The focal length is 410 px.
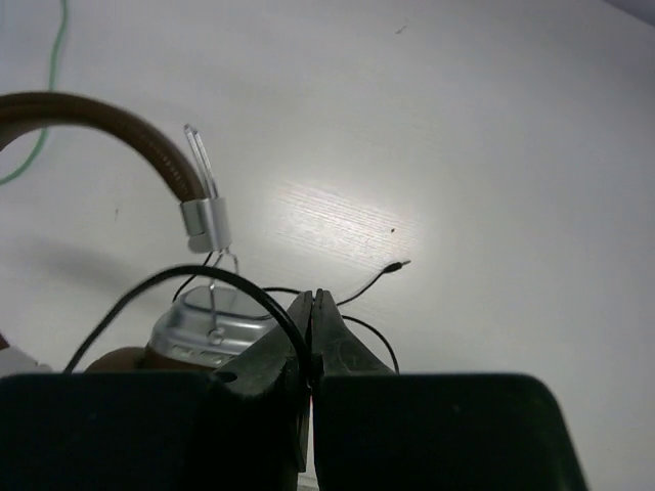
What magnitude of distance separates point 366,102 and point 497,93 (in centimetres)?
17.8

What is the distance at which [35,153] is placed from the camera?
1.216 ft

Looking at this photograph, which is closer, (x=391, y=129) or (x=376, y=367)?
(x=376, y=367)

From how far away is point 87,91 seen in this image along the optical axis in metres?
0.39

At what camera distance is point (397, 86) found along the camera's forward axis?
1.549ft

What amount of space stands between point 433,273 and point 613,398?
0.892ft

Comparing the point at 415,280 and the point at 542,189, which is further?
the point at 542,189

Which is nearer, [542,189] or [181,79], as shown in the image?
[181,79]

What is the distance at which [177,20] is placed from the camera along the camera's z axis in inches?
16.60

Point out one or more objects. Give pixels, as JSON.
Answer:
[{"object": "thin dark cable", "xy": [220, 276]}]

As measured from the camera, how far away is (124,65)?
0.40 meters

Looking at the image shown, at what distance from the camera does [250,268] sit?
0.40 m

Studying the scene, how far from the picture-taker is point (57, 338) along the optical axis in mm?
353

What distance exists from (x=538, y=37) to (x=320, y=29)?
30.1cm

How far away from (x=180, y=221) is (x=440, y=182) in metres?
0.29

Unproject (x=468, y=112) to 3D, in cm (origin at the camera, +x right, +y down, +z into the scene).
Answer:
(16.9, -16.6, 49.0)

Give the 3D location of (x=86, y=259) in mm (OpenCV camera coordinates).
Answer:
(-223, 10, 368)

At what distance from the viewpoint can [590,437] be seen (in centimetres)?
46.1
